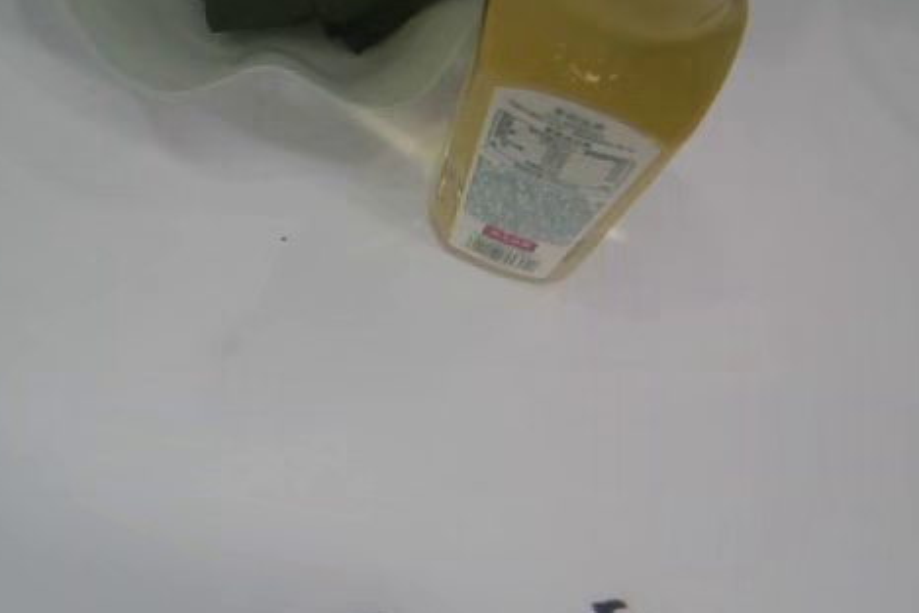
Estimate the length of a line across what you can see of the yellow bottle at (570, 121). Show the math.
Actual span ≈ 5.7 cm
Opposite edges: (463, 93), (679, 150)
Apparent span = √((679 - 463)² + (150 - 93)²) = 223 px
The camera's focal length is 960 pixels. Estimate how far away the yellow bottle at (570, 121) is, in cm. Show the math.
Depth = focal length × actual span / apparent span = 960 × 5.7 / 223 = 24.5 cm
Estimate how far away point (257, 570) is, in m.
0.320
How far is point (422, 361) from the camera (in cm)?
33.9
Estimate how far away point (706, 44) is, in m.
0.217
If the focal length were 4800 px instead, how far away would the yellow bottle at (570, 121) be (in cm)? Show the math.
Depth = focal length × actual span / apparent span = 4800 × 5.7 / 223 = 122.7 cm
